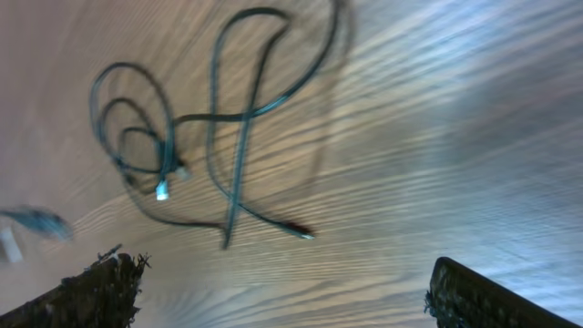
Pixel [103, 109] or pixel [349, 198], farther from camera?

pixel [103, 109]

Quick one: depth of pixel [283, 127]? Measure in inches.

about 9.5 inches

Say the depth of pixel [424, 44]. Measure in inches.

about 6.7 inches

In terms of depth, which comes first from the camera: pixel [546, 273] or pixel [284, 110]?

pixel [546, 273]

